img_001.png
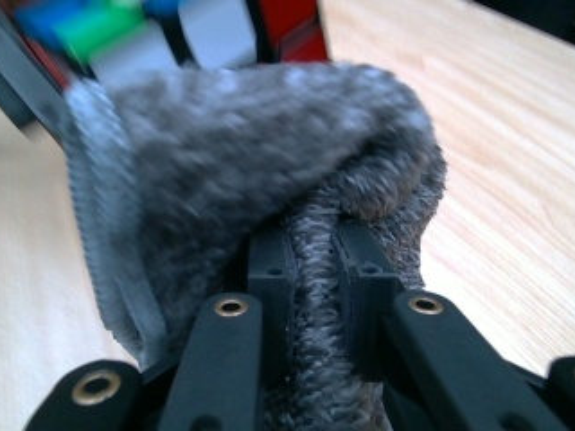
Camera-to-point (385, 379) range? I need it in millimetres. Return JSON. {"answer_mm": 75}
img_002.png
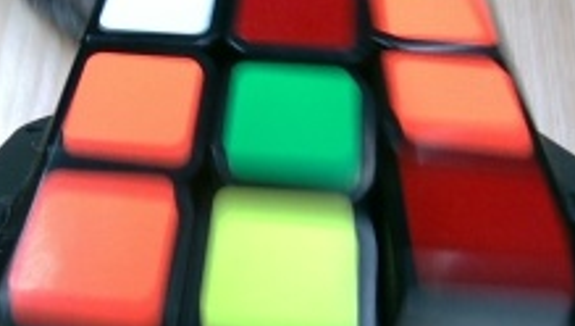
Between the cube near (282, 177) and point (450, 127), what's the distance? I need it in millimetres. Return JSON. {"answer_mm": 21}
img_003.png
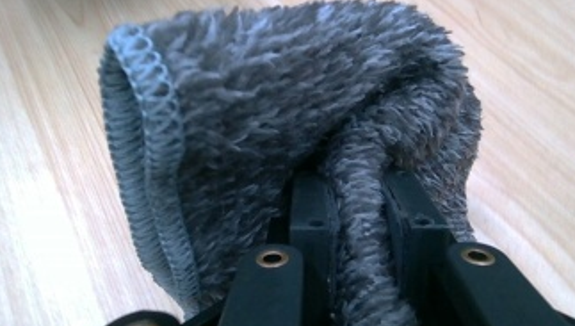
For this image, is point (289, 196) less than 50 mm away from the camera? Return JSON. {"answer": false}
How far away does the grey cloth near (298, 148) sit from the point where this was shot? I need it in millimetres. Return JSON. {"answer_mm": 88}
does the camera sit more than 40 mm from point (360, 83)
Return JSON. {"answer": true}
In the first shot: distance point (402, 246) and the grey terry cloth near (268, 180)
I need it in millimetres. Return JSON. {"answer_mm": 44}
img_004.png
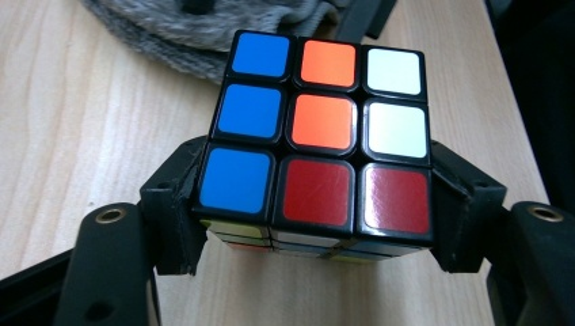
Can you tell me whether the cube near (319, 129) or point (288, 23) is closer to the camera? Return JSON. {"answer": "cube near (319, 129)"}
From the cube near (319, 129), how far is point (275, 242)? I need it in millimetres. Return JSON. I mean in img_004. {"answer_mm": 32}
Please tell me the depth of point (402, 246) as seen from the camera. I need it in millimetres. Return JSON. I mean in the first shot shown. {"answer_mm": 106}
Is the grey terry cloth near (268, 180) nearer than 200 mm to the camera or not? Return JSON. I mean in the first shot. {"answer": true}
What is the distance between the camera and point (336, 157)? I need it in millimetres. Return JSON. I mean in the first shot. {"answer_mm": 90}
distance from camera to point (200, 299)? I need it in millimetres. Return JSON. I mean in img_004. {"answer_mm": 110}
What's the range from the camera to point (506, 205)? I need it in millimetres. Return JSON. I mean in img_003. {"answer_mm": 178}
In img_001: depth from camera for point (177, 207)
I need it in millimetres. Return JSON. {"answer_mm": 79}
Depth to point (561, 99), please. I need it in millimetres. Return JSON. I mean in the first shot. {"answer_mm": 355}
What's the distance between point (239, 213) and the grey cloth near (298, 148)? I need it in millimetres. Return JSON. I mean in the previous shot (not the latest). {"answer_mm": 19}
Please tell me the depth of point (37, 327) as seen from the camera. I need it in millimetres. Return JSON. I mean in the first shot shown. {"answer_mm": 184}
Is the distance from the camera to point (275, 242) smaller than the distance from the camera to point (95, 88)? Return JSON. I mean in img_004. {"answer": true}
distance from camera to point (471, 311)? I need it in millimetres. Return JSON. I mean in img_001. {"answer_mm": 206}
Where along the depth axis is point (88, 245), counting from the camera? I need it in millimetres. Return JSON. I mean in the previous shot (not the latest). {"answer_mm": 168}
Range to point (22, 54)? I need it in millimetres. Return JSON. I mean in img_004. {"answer_mm": 153}
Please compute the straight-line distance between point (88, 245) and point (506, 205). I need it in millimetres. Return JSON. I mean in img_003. {"answer_mm": 189}
